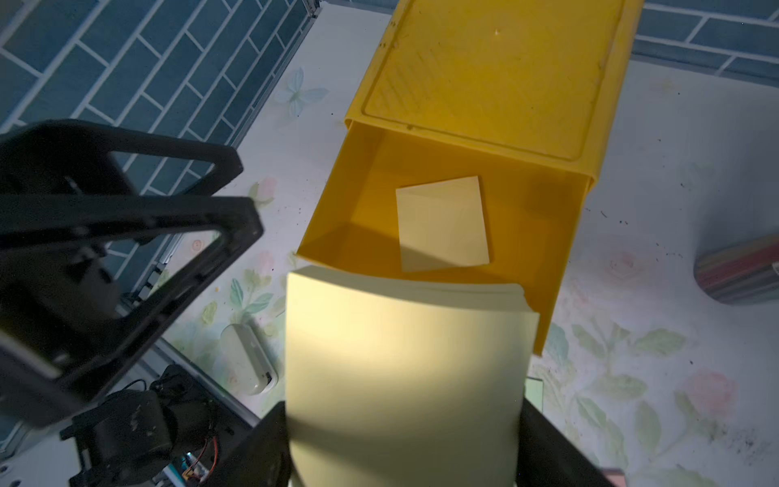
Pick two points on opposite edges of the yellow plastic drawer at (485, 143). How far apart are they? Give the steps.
Real size: about 18.5 cm
Edge pixels: (353, 101), (596, 179)
Size in the image = sqrt((596 - 353)^2 + (179 - 101)^2) = 255 px
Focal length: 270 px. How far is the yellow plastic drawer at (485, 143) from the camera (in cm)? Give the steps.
Depth = focal length * real size / size in the image = 270 * 18.5 / 255 = 19.6 cm
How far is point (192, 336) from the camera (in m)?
0.46
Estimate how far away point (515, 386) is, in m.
0.07
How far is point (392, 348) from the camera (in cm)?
6.8
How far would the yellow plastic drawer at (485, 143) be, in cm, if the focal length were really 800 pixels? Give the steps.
Depth = focal length * real size / size in the image = 800 * 18.5 / 255 = 58.0 cm
